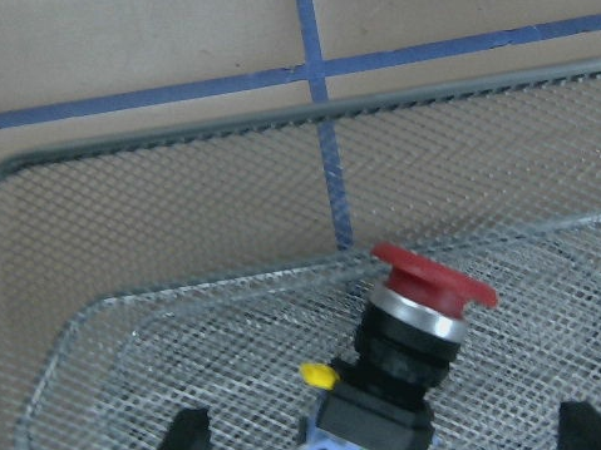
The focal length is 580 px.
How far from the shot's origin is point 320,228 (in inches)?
13.42

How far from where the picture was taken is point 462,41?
13.39 inches

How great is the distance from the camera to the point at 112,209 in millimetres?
350

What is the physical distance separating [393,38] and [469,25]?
4.7cm

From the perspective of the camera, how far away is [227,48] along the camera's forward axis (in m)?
0.350

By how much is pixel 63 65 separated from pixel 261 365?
0.702 ft

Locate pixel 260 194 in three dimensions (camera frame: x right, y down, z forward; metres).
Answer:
(-0.024, -0.018, 0.345)

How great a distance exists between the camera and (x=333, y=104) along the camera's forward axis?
0.621ft

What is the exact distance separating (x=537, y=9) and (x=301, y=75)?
0.487 ft

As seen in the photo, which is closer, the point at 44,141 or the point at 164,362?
the point at 164,362

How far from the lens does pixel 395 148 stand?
0.340 meters

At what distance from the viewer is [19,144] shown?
35.6cm

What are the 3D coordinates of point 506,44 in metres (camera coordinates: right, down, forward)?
(0.124, -0.109, 0.338)

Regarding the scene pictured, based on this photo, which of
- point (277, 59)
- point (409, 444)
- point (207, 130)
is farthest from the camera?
point (277, 59)

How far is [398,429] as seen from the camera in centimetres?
22.9

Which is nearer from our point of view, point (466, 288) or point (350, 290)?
point (466, 288)

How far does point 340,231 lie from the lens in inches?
13.39

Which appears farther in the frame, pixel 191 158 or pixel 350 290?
pixel 191 158

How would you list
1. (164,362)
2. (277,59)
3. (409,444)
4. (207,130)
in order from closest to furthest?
(207,130) → (409,444) → (164,362) → (277,59)

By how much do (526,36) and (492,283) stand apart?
5.91 inches

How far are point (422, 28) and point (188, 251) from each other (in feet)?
0.632

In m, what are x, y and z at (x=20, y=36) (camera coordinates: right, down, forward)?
(-0.169, -0.114, 0.359)

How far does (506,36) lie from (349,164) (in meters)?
0.123
